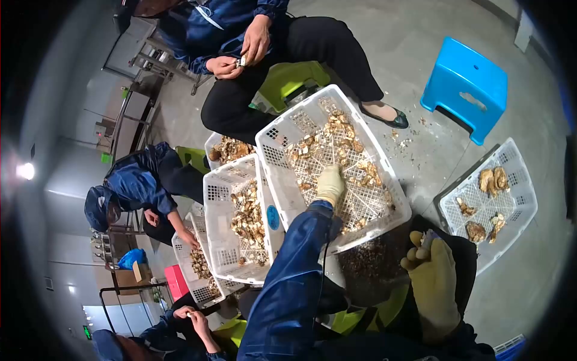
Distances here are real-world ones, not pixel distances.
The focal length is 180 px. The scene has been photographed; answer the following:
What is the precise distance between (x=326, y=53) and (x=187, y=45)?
536 millimetres

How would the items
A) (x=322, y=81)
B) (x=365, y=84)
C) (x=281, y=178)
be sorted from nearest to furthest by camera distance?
(x=365, y=84)
(x=281, y=178)
(x=322, y=81)

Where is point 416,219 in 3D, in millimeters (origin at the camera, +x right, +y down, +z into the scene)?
(476, 166, 621)

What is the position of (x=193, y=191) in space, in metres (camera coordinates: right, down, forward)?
(-0.493, 0.060, 0.764)

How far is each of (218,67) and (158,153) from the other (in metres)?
0.728

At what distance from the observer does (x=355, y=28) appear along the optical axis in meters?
0.855

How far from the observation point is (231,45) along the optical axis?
519 millimetres

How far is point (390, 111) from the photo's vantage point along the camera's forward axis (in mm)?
697

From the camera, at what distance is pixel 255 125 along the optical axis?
0.692 metres

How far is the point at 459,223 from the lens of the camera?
1.790ft

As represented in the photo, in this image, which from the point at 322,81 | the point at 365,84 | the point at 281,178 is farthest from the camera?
the point at 322,81

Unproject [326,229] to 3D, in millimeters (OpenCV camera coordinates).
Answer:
(70, 126, 440)

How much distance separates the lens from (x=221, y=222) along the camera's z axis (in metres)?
0.810

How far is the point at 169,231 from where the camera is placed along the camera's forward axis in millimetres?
942

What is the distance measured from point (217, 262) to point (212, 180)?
391mm

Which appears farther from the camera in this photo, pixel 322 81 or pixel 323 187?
pixel 322 81

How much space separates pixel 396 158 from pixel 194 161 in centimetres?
128.7

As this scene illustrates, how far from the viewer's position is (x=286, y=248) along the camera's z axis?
13.75 inches

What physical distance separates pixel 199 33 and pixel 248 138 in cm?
46.1

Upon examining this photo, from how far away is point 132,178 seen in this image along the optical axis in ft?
2.234

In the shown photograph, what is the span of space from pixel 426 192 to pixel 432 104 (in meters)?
0.405
